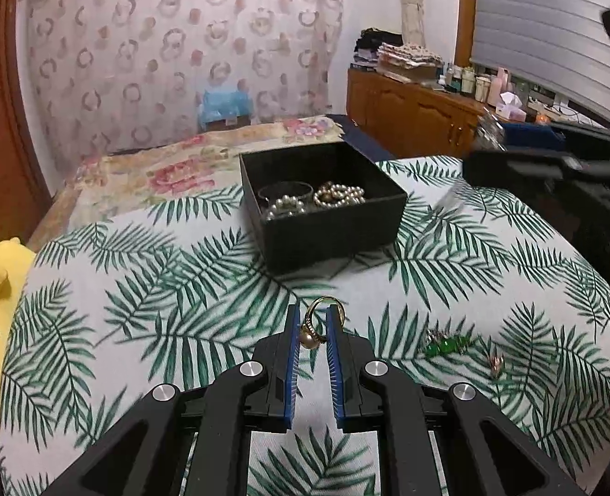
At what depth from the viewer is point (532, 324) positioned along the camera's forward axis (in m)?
0.193

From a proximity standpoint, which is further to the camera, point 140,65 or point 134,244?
point 140,65

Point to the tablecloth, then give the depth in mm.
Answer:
[129, 322], 198 mm

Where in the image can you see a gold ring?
(316, 322)

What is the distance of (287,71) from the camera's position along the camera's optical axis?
1794mm

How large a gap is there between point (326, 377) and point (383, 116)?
1.960m

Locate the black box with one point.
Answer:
(323, 210)

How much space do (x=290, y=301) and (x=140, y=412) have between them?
168mm

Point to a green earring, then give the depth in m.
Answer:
(448, 345), 0.185 m

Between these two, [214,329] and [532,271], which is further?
[532,271]

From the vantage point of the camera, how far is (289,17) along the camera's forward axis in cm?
152.4

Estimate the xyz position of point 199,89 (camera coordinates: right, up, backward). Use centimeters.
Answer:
(-74.6, 110.1, -167.5)

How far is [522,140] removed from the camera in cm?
12.8

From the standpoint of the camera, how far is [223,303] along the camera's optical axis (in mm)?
219

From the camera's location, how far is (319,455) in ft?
0.446

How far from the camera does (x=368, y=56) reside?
5.743ft

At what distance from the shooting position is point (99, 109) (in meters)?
1.410

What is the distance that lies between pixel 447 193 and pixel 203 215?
0.314 metres

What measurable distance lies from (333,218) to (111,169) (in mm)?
1252

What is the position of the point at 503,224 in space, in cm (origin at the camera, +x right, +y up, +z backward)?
(25.4, 2.9, -30.1)

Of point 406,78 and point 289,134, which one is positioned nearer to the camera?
point 289,134
